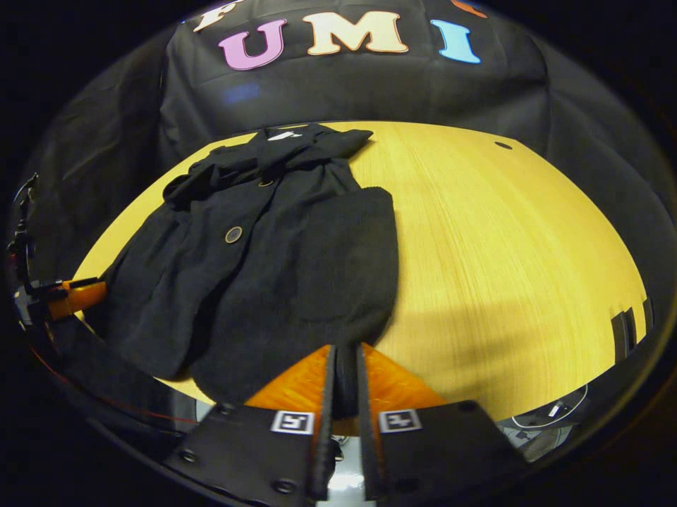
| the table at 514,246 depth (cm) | 20 |
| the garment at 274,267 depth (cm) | 18 |
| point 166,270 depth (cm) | 19 |
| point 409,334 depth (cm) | 14 |
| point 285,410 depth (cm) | 7 |
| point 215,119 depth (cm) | 74 |
